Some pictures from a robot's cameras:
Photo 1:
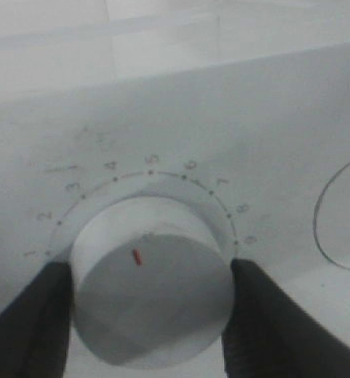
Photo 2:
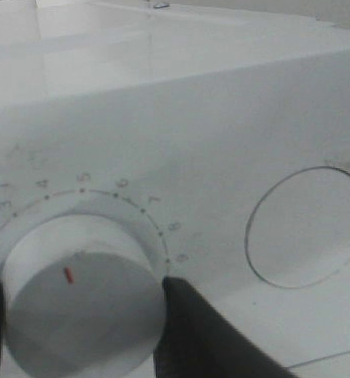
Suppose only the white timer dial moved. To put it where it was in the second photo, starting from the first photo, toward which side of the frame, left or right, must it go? left
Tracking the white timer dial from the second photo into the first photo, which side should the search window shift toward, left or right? right
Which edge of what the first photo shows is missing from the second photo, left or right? left
